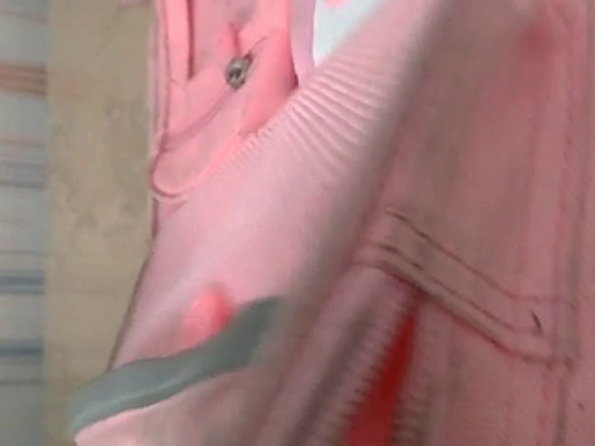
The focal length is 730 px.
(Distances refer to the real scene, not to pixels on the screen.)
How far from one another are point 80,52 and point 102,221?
0.564ft

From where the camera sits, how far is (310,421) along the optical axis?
88mm

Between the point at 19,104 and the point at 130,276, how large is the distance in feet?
1.081

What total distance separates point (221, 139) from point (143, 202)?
262 millimetres

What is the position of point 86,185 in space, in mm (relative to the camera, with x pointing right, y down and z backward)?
(-186, -33, -626)

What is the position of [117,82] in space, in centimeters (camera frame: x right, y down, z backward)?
(-14.6, -11.4, -57.8)

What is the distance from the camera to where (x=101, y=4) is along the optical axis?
615 mm

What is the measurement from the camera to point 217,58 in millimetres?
297

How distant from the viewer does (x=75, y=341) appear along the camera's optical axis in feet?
2.073

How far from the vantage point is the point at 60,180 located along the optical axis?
68.1 cm

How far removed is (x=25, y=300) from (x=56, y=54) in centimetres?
26.1

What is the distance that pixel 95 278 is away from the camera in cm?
60.2

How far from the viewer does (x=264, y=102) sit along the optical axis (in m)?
0.255

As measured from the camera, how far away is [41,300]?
0.759m

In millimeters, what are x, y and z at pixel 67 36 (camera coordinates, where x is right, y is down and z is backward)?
(-222, -181, -683)

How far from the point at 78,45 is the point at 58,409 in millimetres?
343

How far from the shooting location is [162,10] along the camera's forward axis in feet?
1.100
